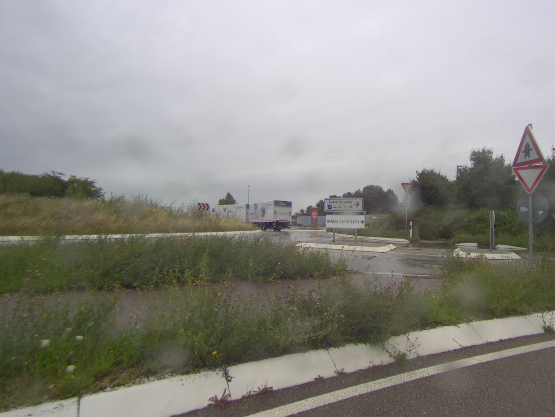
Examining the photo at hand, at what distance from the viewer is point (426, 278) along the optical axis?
7.20 m

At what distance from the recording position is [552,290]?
4.95 meters

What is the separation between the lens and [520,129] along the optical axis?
249 inches

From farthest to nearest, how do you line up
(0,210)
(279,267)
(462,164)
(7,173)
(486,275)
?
(7,173)
(462,164)
(0,210)
(279,267)
(486,275)

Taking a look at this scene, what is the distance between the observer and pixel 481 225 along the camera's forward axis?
22.6m

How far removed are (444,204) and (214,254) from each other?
3268 centimetres

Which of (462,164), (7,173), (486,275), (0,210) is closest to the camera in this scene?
(486,275)

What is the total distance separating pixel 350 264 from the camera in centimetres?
842

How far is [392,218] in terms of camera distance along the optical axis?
2877 cm

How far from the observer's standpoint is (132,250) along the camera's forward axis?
6734 mm

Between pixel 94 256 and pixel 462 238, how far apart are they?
19.4 meters

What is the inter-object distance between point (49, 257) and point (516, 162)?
9020mm

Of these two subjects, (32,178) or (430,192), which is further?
(430,192)

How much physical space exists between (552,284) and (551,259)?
3.91 ft

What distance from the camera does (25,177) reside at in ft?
96.5

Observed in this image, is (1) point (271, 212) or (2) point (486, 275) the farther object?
(1) point (271, 212)

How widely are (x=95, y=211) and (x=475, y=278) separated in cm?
2212

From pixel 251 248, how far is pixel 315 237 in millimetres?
8681

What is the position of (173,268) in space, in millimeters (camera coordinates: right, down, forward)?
(-1952, 1083, 6603)

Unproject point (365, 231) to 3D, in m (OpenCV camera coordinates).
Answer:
(6.60, 1.64, 24.99)

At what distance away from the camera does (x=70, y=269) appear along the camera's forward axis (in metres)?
6.18

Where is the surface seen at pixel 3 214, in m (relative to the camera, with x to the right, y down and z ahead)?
(-12.70, 0.27, 16.86)

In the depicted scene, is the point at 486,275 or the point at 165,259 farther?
the point at 165,259
